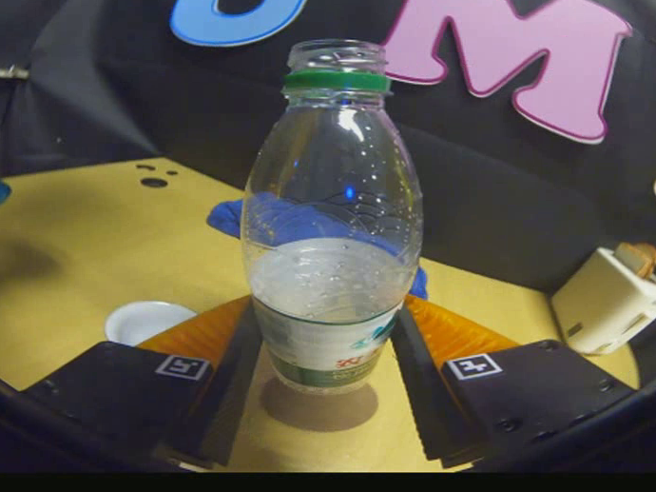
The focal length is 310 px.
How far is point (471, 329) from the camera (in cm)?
10.4
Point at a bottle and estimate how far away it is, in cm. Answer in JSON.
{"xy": [331, 216], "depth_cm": 9.2}
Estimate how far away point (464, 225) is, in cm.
52.7
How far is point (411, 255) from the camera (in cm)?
10.5
